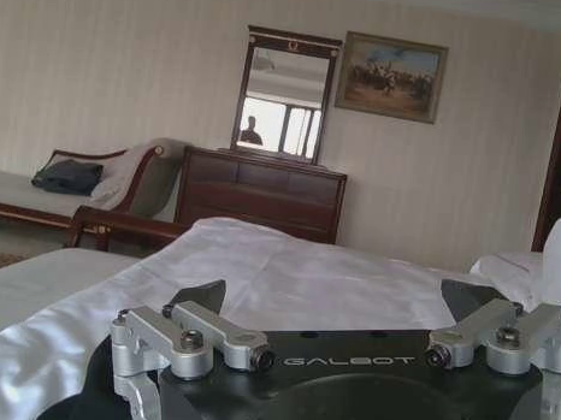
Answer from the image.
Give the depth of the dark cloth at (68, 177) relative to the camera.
Roughly 325.0 centimeters
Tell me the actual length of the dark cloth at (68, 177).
Roughly 41.4 centimeters
